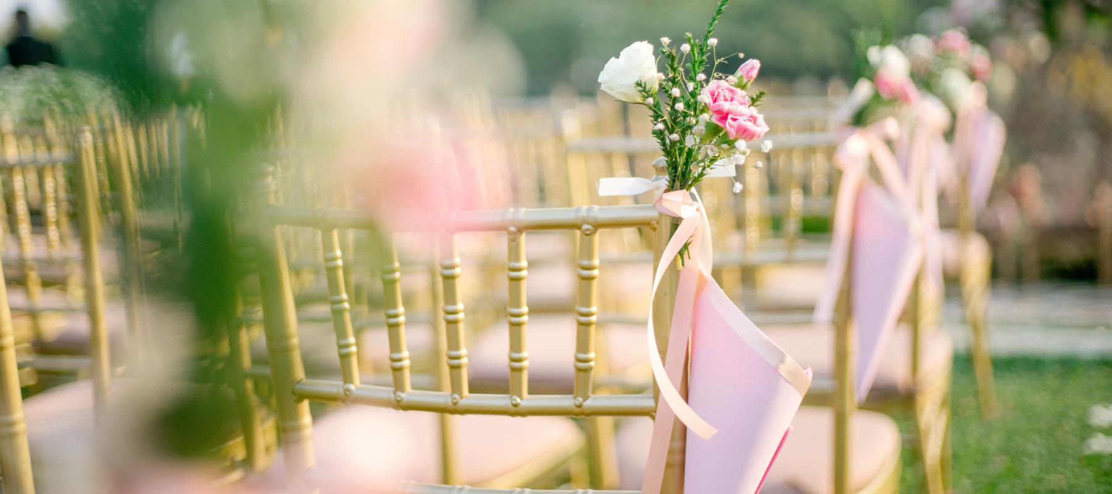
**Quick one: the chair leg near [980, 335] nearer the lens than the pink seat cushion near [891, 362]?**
nope

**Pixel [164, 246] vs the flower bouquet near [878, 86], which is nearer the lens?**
pixel [164, 246]

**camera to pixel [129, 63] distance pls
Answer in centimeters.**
67.9 centimeters

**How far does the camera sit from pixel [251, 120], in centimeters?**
72.3 centimeters

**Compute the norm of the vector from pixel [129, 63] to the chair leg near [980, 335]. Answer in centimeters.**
181.2 centimeters

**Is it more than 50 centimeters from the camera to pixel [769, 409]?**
yep

